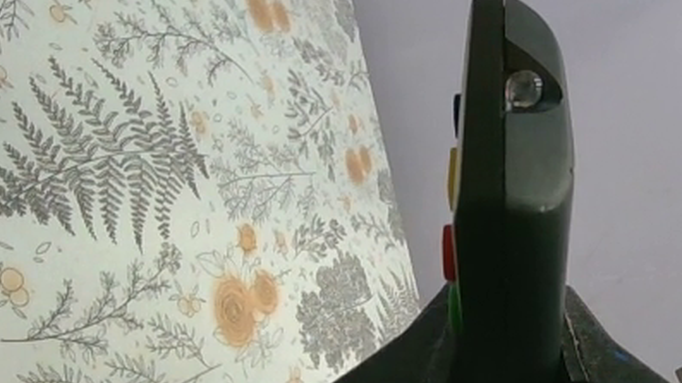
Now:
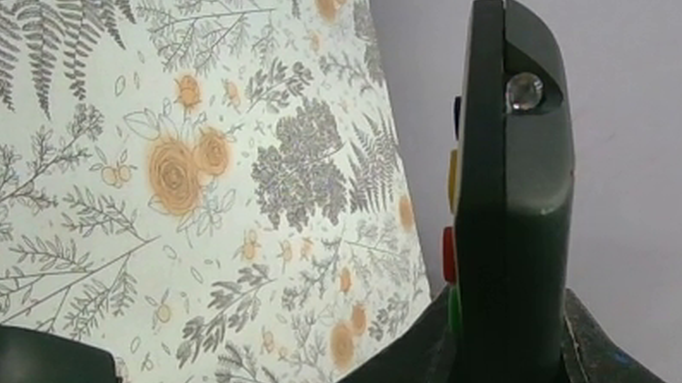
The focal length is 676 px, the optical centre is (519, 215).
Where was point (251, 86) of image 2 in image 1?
[296, 237]
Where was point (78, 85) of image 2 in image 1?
[164, 226]
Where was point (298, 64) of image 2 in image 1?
[333, 221]
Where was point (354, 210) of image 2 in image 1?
hidden
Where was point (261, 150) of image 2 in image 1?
[304, 294]
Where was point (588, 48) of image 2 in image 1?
[590, 201]
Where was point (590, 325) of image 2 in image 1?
on the gripper
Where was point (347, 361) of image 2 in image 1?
out of view
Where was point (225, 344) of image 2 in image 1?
out of view
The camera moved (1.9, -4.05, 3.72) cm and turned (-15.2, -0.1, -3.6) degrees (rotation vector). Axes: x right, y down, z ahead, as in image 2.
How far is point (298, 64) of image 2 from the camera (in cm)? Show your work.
Match in image 1: (333, 221)
Lens distortion: small
Corrected for the turn = (333, 221) rotated by (15.2, 0.1, 3.6) degrees = (333, 26)
Parallax in y = 26 - 64 = -38 px
Pixels from centre = 26 - 215 = -189 px
Depth = (focal length * move down - pixels from centre * move ahead) / parallax = (676 * (-4.05) - (-189) * 3.72) / (-38) = (-2737.8 - (-703.08)) / (-38) = -2034.72 / (-38) = 53.5 cm
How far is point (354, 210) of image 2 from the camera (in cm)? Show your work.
Match in image 1: hidden, so can't triangulate
Depth by eye ≈ 60.8 cm
